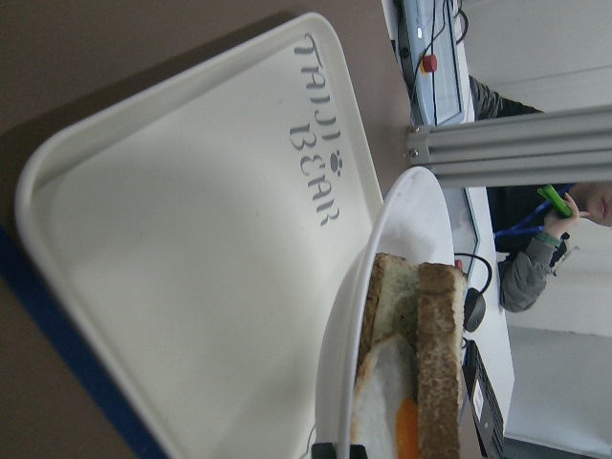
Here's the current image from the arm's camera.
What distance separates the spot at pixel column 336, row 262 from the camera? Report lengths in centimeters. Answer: 35.9 centimeters
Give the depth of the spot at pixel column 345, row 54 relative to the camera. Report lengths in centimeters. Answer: 37.5 centimeters
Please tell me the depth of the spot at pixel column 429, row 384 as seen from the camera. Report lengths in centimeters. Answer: 17.7 centimeters
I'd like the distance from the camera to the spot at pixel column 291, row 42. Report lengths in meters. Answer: 0.309 meters
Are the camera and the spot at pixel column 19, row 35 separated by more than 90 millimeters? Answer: yep
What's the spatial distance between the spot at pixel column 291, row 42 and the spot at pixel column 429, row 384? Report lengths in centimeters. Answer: 24.1 centimeters
